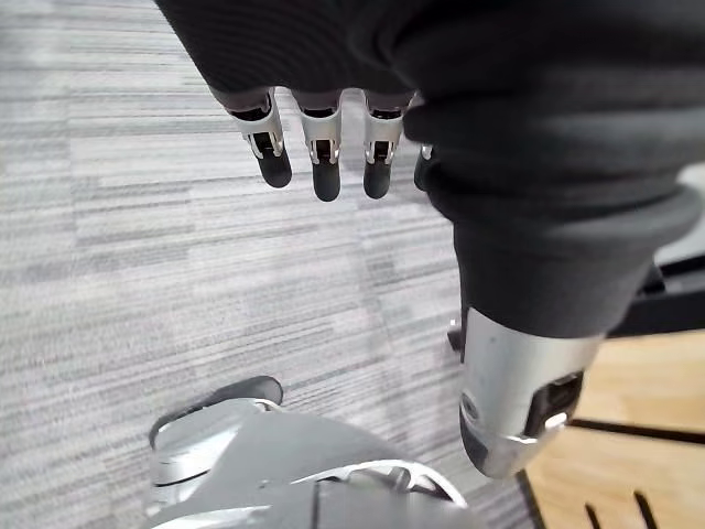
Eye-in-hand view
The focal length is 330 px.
The spot at pixel (454, 359) and the spot at pixel (286, 24): which of them is farther from the lens? the spot at pixel (454, 359)
The spot at pixel (365, 271) and the spot at pixel (263, 370): which of them is farther from the lens? the spot at pixel (365, 271)
What's the depth of the spot at pixel (571, 492) in this frame? (Unit: m) 0.538 m
What's the depth of the spot at pixel (402, 322) in this frame? (Unit: m) 0.685 m
how far is it the spot at pixel (571, 492) to the spot at pixel (365, 271)
(Unit: m) 0.509 m
How far from the spot at pixel (286, 24) is the spot at pixel (263, 370)? (Unit: m) 0.575 m
What distance separates the spot at pixel (333, 351) from the camera? (Unit: m) 0.623 m
dist the spot at pixel (333, 351) to the spot at pixel (454, 359)? (Unit: m) 0.264 m
